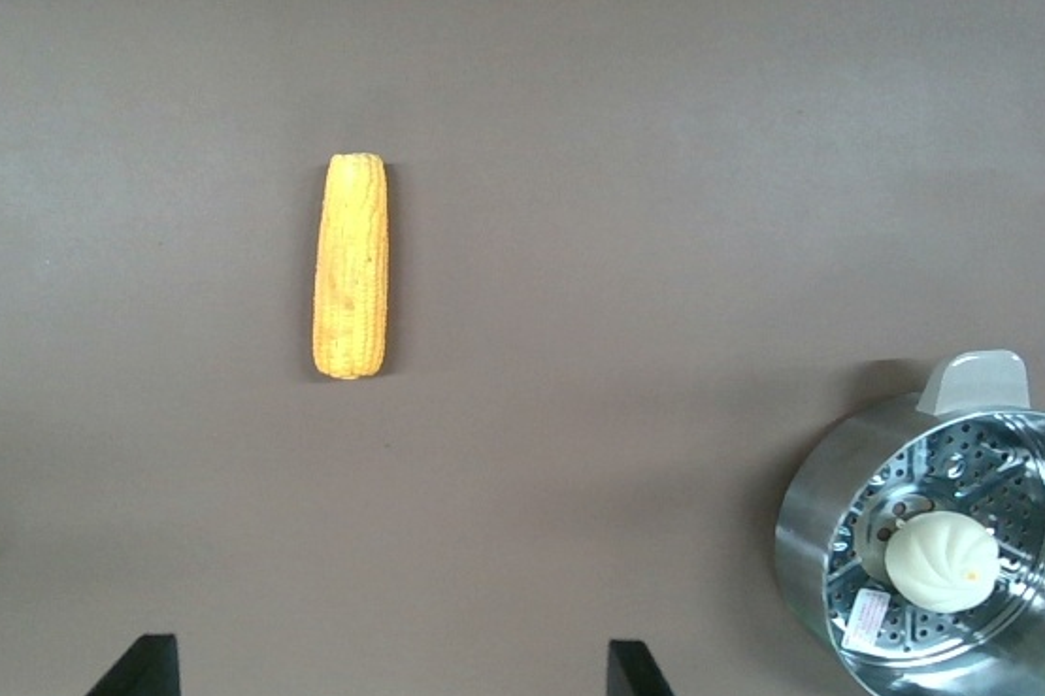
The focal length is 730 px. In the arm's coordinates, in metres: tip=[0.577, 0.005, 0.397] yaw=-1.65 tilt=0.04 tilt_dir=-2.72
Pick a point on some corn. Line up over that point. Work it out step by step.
Corn: at (353, 238)
Where the gripper would land: (418, 391)
Offset right in the picture ≈ -0.041 m
Offset up in the picture ≈ 0.112 m
Picture right, in the arm's axes = (cos(yaw), sin(yaw)) = (cos(-1.65), sin(-1.65)) = (-0.079, -0.997)
Picture up, in the arm's axes = (-sin(yaw), cos(yaw)) = (0.997, -0.079)
Move = offset right × picture right + offset up × picture up = -0.041 × (-0.079, -0.997) + 0.112 × (0.997, -0.079) = (0.115, 0.032) m
Target = tip + move = (0.577, 0.005) + (0.115, 0.032) = (0.692, 0.037) m
Distance to move = √(0.115² + 0.032²) = 0.119 m
Lined up before the move (within 0.02 m)? 0.119 ≥ 0.02, so no
